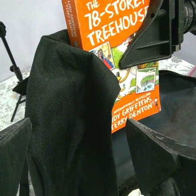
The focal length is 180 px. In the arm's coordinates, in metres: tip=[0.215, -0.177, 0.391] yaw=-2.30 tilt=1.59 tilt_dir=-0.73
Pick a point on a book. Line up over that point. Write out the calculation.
Book: pixel (111, 24)
Where the gripper would land: (80, 149)
Offset right in the picture ≈ 0.042 m
Offset up in the picture ≈ 0.134 m
Picture right, in the arm's axes = (cos(yaw), sin(yaw)) = (cos(-2.30), sin(-2.30)) = (-0.666, -0.746)
Picture up, in the arm's axes = (-sin(yaw), cos(yaw)) = (0.746, -0.666)
Move = offset right × picture right + offset up × picture up = 0.042 × (-0.666, -0.746) + 0.134 × (0.746, -0.666) = (0.072, -0.121) m
Goal = tip + move = (0.215, -0.177) + (0.072, -0.121) = (0.287, -0.298) m
Length of the move = √(0.072² + (-0.121)²) = 0.141 m
Already lined up (within 0.02 m)? 0.141 ≥ 0.02, so no
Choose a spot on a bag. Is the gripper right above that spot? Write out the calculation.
Bag: pixel (70, 106)
Where the gripper would land: (80, 149)
Offset right in the picture ≈ -0.009 m
Offset up in the picture ≈ 0.032 m
Picture right, in the arm's axes = (cos(yaw), sin(yaw)) = (cos(-2.30), sin(-2.30)) = (-0.666, -0.746)
Picture up, in the arm's axes = (-sin(yaw), cos(yaw)) = (0.746, -0.666)
Move = offset right × picture right + offset up × picture up = -0.009 × (-0.666, -0.746) + 0.032 × (0.746, -0.666) = (0.030, -0.015) m
Goal = tip + move = (0.215, -0.177) + (0.030, -0.015) = (0.245, -0.192) m
Length of the move = √(0.030² + (-0.015)²) = 0.034 m
Lined up (within 0.02 m)? 0.034 ≥ 0.02, so no
